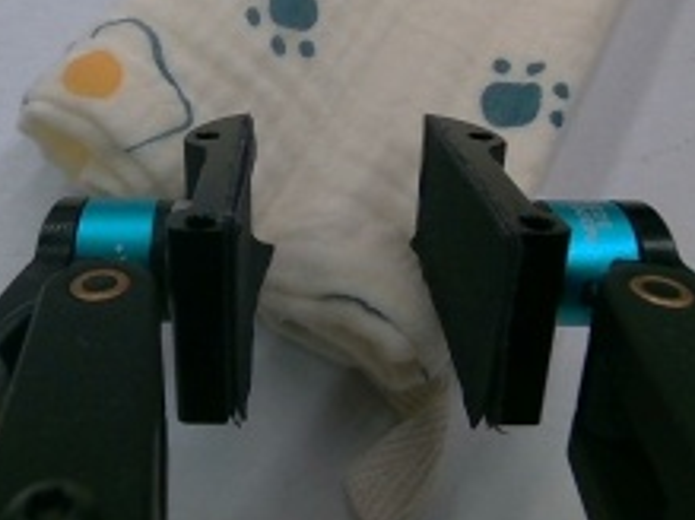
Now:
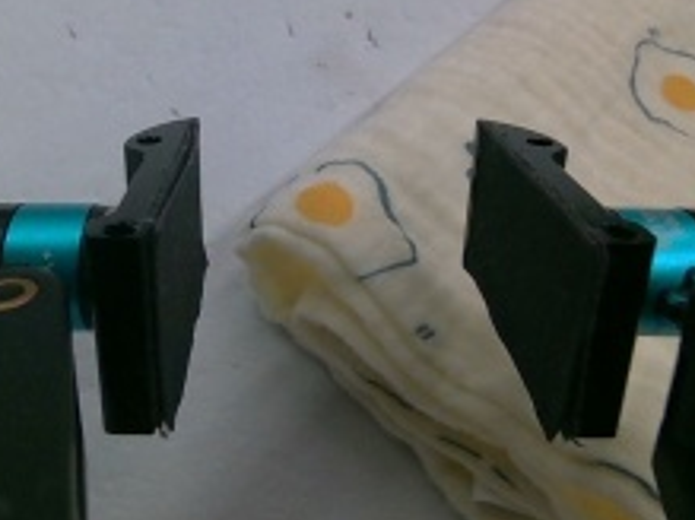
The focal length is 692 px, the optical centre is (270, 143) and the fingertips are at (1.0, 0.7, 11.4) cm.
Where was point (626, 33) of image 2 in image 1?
out of view
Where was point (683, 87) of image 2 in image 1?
out of view
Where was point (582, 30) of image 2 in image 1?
out of view
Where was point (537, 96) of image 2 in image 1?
out of view
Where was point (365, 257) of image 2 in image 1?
[134, 127]
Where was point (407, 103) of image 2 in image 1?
out of view
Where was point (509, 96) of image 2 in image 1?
out of view
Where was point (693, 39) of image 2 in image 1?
out of view
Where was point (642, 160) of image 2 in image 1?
out of view
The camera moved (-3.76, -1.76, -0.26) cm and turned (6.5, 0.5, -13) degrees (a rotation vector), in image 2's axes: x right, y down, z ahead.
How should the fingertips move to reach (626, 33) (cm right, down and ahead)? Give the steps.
Same point in image 1: out of view, so can't triangulate
Depth ≈ 16.0 cm
Right of the camera = (x - centre x) · depth / focal length = (626 - 270) · 16.0 / 692 = 8.2 cm
Down from the camera = (y - centre y) · depth / focal length = (33 - 143) · 16.0 / 692 = -2.5 cm
From the fingertips = (right, down, depth) - fingertips = (8.2, -2.5, 16.0) - (1.0, 0.7, 11.4) = (7.2, -3.2, 4.6) cm
Would closing now pinch that exact spot? no
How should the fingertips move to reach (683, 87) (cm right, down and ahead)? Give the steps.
Same point in image 1: out of view, so can't triangulate
Depth ≈ 15.7 cm
Right of the camera = (x - centre x) · depth / focal length = (683 - 270) · 15.7 / 692 = 9.4 cm
Down from the camera = (y - centre y) · depth / focal length = (87 - 143) · 15.7 / 692 = -1.3 cm
From the fingertips = (right, down, depth) - fingertips = (9.4, -1.3, 15.7) - (1.0, 0.7, 11.4) = (8.4, -2.0, 4.3) cm
Would closing now pinch that exact spot? no
